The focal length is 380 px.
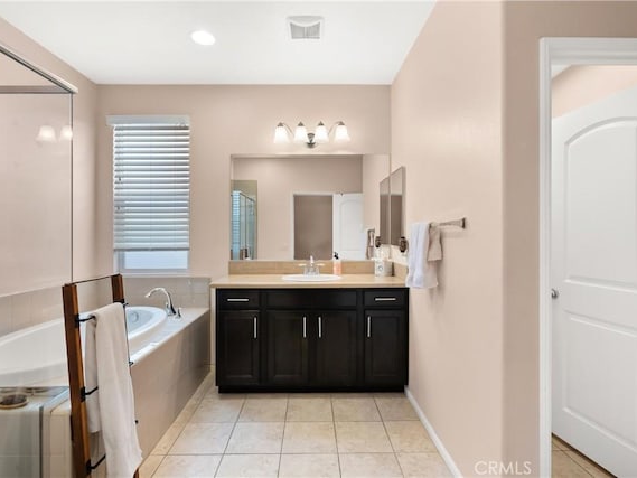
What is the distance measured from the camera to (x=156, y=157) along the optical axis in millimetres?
3383

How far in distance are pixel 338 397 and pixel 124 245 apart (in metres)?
2.24

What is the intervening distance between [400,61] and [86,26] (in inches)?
85.2

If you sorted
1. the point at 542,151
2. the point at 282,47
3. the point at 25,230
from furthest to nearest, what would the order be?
the point at 282,47 > the point at 25,230 > the point at 542,151

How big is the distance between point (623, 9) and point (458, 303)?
1329 millimetres

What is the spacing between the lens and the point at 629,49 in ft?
4.75

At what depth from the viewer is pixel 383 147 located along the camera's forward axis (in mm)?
3426

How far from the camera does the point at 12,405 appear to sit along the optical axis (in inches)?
59.3

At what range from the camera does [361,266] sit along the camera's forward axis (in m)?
3.44

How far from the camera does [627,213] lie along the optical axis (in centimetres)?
185

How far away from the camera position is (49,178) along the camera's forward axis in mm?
1873

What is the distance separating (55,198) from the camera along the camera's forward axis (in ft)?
6.23

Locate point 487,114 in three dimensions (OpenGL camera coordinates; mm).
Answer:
(682, 502, -1559)

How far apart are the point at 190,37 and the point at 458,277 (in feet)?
7.52

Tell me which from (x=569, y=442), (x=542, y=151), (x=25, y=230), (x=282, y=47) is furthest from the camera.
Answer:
(x=282, y=47)

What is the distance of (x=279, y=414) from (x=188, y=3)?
263cm

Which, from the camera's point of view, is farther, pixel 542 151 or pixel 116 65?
pixel 116 65

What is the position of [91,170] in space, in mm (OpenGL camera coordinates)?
(-1965, 591, -3271)

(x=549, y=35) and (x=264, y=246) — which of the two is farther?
(x=264, y=246)

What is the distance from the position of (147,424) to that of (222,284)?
1.01 metres

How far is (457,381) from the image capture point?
6.24 ft

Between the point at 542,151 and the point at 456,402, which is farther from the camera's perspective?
the point at 456,402

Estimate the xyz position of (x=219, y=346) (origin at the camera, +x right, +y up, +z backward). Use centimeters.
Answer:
(-73, -80, -283)
